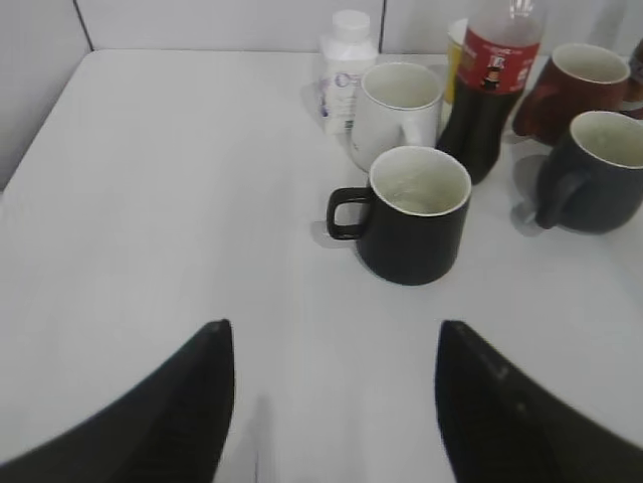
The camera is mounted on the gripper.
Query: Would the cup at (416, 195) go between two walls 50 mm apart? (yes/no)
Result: no
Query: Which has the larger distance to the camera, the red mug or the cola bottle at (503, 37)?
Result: red mug
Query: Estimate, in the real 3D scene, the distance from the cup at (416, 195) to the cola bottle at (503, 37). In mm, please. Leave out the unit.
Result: 144
